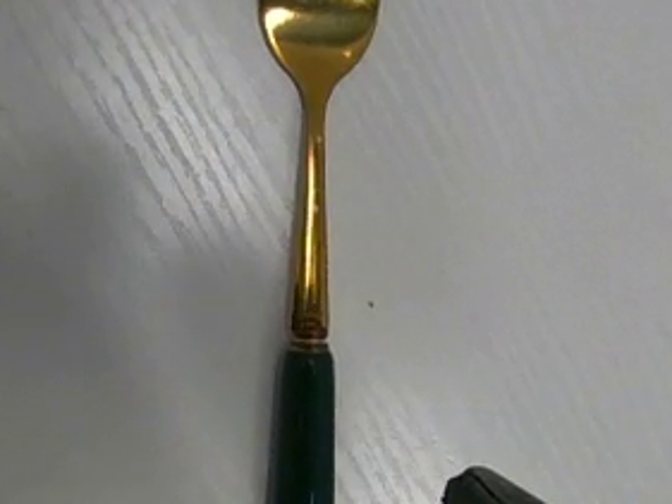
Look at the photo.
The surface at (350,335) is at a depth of 19.4 centimeters.
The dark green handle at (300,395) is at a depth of 18.7 centimeters.
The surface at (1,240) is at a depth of 17.4 centimeters.
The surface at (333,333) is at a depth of 19.3 centimeters.
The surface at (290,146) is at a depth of 18.9 centimeters.
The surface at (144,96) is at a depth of 18.0 centimeters.
